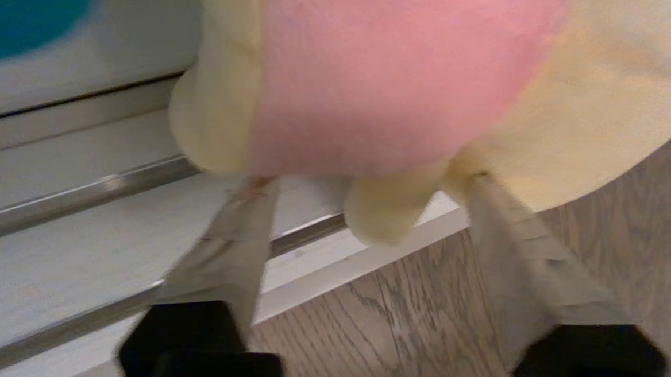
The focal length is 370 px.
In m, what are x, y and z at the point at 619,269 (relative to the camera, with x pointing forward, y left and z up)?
(0.348, -0.270, -0.077)

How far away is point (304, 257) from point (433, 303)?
13.7 centimetres

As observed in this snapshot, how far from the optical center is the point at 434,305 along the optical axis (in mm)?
259

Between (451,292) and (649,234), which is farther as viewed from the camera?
(649,234)

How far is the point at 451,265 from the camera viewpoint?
262mm

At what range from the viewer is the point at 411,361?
10.07 inches

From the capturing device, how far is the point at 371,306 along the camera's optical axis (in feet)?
0.779

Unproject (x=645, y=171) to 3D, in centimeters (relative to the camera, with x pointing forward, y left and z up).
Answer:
(34.8, -29.4, 1.6)

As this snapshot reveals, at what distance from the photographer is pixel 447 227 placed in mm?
193

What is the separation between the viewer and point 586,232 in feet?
1.056

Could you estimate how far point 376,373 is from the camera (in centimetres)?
24.5

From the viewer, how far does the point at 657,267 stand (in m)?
0.374

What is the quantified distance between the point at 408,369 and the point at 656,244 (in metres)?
0.306

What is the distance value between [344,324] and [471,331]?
0.362 feet

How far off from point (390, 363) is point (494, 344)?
0.097 m

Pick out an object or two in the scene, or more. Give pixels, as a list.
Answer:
- metal track (87,190)
- cream-yellow toy (403,74)
